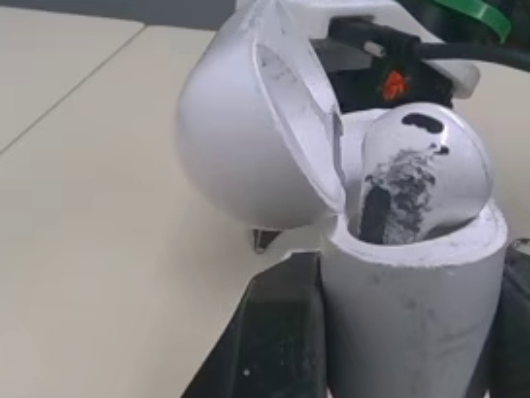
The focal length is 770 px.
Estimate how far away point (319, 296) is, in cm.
8.1
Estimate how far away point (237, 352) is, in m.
0.07
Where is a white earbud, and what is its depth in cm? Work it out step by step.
Position in the image: (426, 160)
Edge pixels: (364, 173), (492, 173)
Size in pixels = 492 - 364 = 128 px
Actual size ≈ 1.3 cm
Distance = focal length * actual size / size in pixels = 770 * 1.3 / 128 = 7.8 cm
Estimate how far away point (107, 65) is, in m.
0.56
